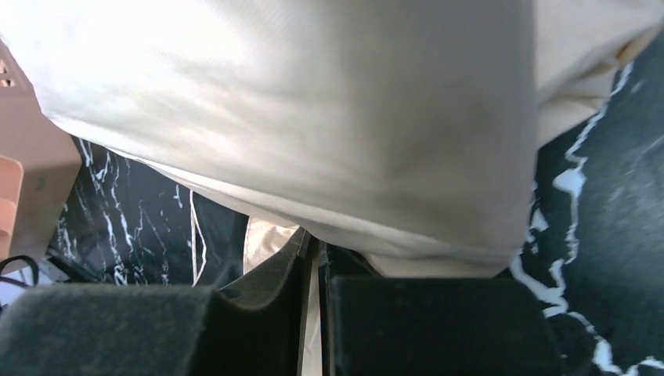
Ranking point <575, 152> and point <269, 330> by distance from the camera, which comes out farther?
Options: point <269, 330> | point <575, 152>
point <575, 152>
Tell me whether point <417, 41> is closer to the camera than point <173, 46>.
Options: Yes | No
Yes
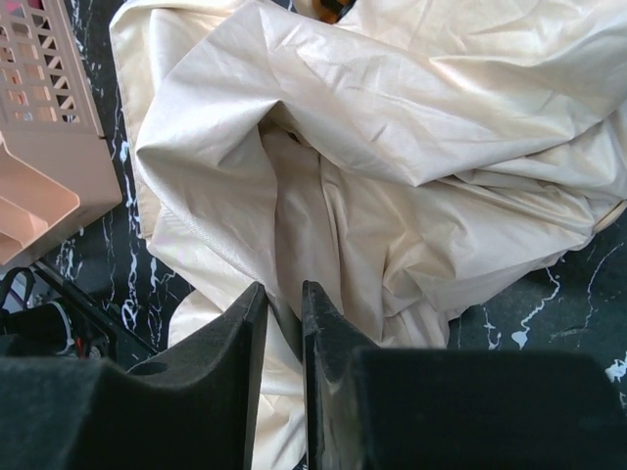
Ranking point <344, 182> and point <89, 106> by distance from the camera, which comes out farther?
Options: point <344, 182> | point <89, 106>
point <89, 106>
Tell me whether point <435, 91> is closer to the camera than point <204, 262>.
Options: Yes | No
Yes
